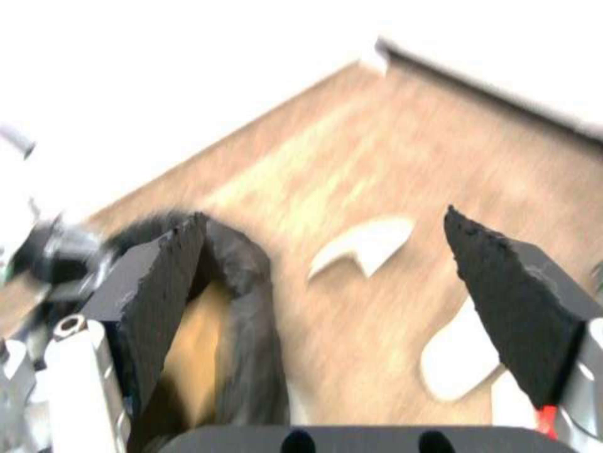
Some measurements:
**What's the range from the camera to point <52, 75>?
[A] 933mm [B] 1395mm [C] 2085mm [D] 624mm**
D

**need distance point <357, 271> to point <571, 248>
[A] 546mm [B] 817mm [C] 365mm**
A

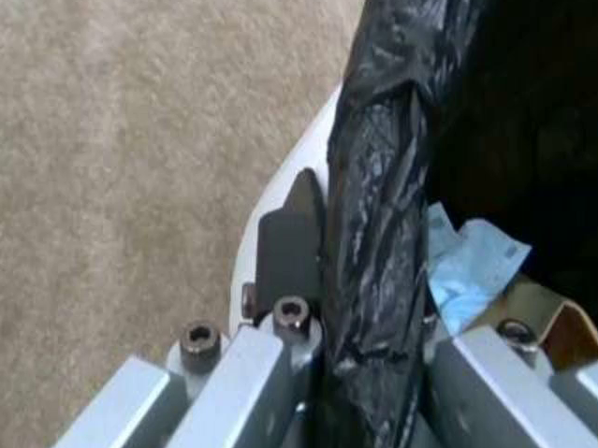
**What's the range from the camera to point <164, 53>?
[A] 422mm [B] 230mm**
A

**need distance point <497, 441> to point <164, 53>
[A] 105mm [B] 408mm [C] 207mm**
B

